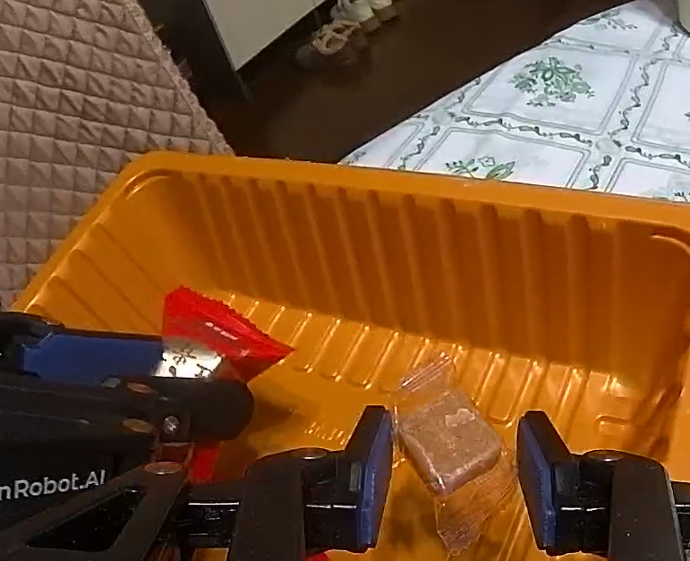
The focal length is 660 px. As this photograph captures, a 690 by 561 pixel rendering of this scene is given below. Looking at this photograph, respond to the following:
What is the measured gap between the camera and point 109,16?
71.4cm

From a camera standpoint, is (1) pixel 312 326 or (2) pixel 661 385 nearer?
(2) pixel 661 385

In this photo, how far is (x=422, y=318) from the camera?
10.40 inches

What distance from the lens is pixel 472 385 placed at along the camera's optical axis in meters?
0.247

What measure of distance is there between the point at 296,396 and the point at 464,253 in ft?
0.307

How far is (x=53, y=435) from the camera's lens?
13.1 centimetres

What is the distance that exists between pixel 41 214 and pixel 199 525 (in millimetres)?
744

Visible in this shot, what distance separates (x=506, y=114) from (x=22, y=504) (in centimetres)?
30.9

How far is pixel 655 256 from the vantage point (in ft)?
0.622

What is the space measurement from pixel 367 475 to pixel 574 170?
0.819 feet

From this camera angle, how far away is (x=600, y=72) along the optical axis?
352mm

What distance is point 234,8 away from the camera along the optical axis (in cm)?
189.3

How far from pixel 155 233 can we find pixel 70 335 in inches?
4.85

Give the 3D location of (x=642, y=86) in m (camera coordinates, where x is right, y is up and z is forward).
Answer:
(0.162, 0.109, 0.334)

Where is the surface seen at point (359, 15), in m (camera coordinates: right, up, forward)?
(0.028, 0.872, 2.098)

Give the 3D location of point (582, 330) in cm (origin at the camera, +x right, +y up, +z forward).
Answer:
(8.3, -1.8, 22.5)

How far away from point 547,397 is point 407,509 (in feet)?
0.212

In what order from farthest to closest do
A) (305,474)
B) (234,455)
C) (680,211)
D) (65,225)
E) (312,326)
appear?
(65,225) > (312,326) > (234,455) > (680,211) > (305,474)

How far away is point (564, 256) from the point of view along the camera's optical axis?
0.210m

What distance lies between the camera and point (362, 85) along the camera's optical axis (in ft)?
6.264

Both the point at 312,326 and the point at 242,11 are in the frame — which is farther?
the point at 242,11

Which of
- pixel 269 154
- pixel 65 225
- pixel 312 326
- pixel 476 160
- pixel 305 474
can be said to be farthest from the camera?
pixel 269 154

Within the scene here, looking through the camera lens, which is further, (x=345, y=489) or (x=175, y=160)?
(x=175, y=160)
